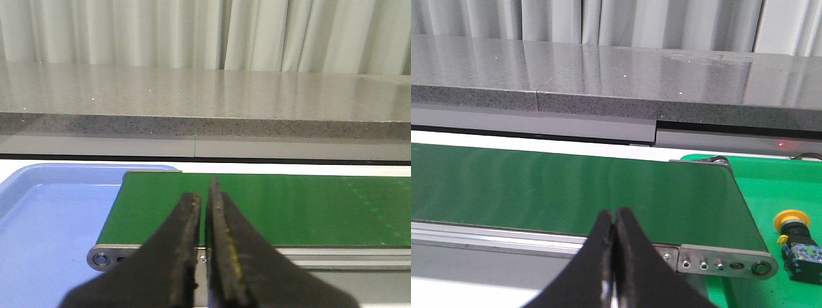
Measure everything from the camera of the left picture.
1. farther from camera: the blue tray located at 45,218 than the surface at 49,277?
yes
2. the depth at the green conveyor belt located at 308,209? Measure in metres. Leave out the unit.
0.365
3. Need the closer of the surface at 369,250 and the surface at 83,165 to the camera.
surface at 369,250
